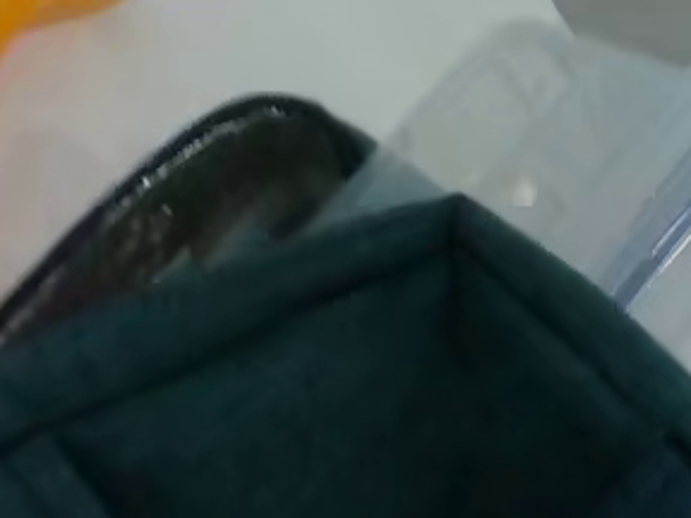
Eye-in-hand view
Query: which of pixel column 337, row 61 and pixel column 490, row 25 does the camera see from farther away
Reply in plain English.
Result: Measured from the camera, the farther of pixel column 337, row 61 and pixel column 490, row 25 is pixel column 490, row 25.
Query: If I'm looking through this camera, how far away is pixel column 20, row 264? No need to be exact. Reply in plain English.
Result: Pixel column 20, row 264 has a depth from the camera of 16 inches.
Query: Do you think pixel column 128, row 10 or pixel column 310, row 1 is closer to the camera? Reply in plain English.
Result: Looking at pixel column 128, row 10 and pixel column 310, row 1, the camera sits closer to pixel column 128, row 10.
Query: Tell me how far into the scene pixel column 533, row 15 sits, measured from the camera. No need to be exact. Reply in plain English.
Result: The depth of pixel column 533, row 15 is 32 inches.
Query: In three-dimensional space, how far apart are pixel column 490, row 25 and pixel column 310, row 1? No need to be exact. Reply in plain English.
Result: Straight-line distance, pixel column 490, row 25 to pixel column 310, row 1: 7 inches.
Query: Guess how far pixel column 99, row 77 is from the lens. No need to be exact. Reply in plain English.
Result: Relative to the camera, pixel column 99, row 77 sits at a depth of 19 inches.
